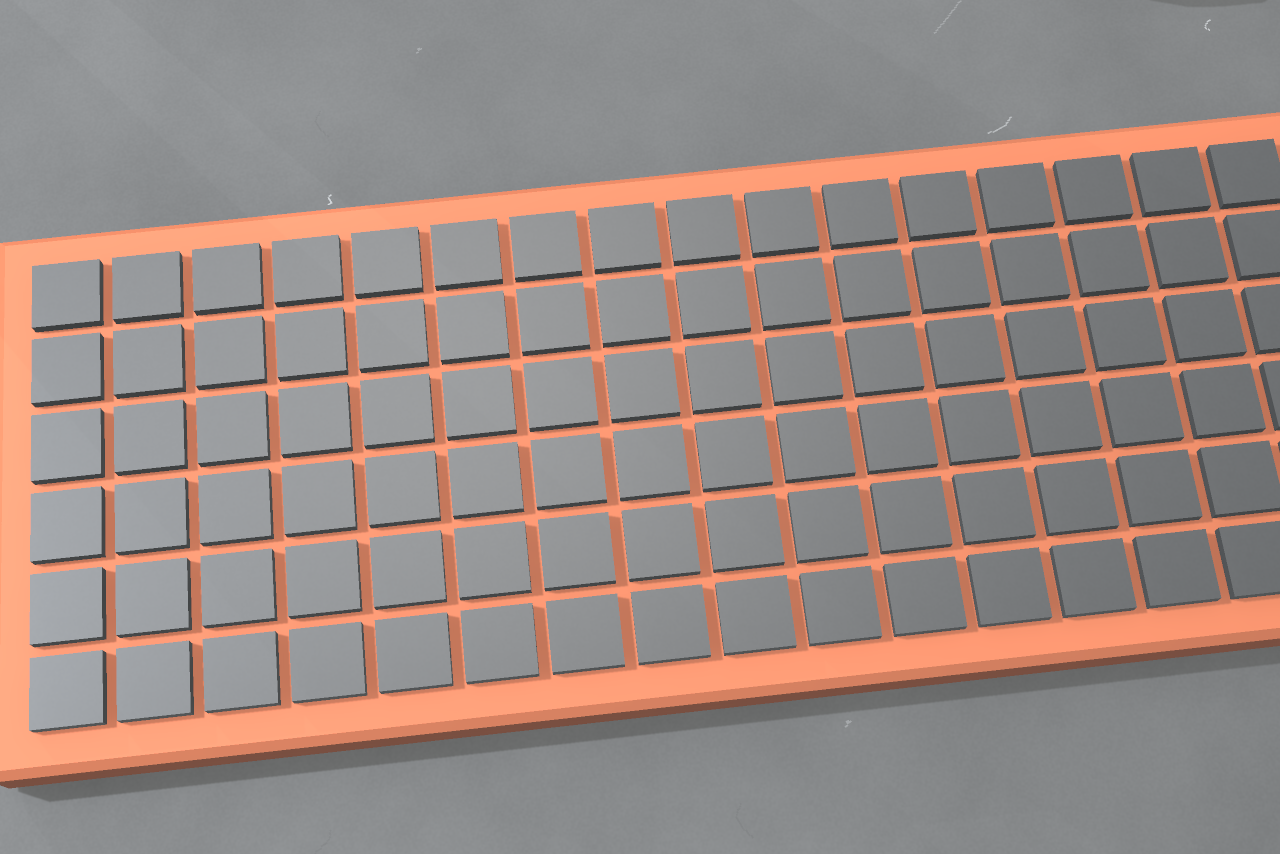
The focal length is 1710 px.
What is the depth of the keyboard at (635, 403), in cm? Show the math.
Physical size ≈ 13.0 cm
Edges: (612, 180), (667, 714)
Size in pixels = √((667 - 612)² + (714 - 180)²) = 537 px
Distance from the camera = focal length × physical size / size in pixels = 1710 × 13.0 / 537 = 41.4 cm
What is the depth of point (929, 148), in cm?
42.1
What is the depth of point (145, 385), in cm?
39.7
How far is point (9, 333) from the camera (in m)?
0.404
